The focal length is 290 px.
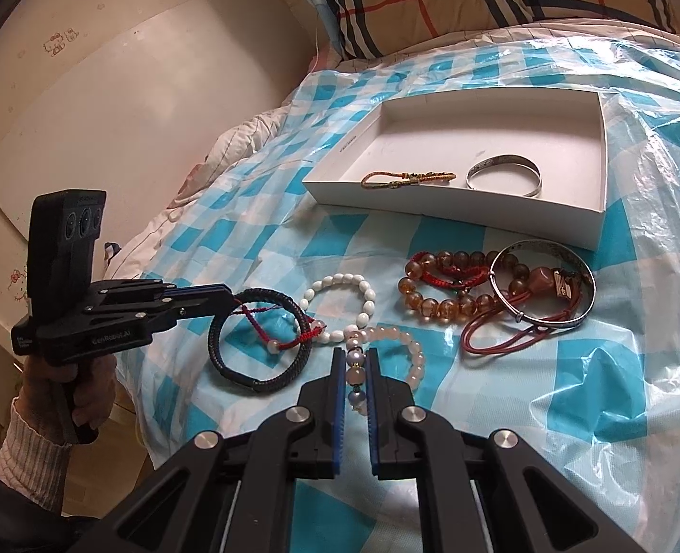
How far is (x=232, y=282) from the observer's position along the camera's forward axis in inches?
12.93

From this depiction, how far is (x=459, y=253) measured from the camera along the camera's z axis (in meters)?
0.185

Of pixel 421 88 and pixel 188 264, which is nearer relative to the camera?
pixel 188 264

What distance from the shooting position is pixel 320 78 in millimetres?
708

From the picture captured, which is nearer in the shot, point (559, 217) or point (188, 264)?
point (559, 217)

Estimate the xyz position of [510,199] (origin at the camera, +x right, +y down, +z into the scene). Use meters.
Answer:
(0.106, -0.049, 0.157)

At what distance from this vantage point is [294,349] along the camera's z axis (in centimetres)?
19.3

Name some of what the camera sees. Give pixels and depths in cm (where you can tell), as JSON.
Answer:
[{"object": "black braided bracelet", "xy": [258, 376]}, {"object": "pale bead bracelet", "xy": [405, 339]}, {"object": "white box", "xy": [449, 210], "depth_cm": 20.7}]

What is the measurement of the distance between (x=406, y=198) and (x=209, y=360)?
20.6 centimetres

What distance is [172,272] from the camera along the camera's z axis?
40.3cm

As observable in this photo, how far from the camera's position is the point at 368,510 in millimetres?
94

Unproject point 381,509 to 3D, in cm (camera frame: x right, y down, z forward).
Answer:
(1.6, 9.7, 9.3)

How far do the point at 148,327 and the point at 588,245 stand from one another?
0.277 metres

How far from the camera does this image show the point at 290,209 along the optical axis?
0.370 metres

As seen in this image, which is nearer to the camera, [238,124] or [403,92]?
[403,92]

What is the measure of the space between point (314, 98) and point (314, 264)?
0.666 meters

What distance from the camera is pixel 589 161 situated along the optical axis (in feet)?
0.544

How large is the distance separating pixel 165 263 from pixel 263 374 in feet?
1.223
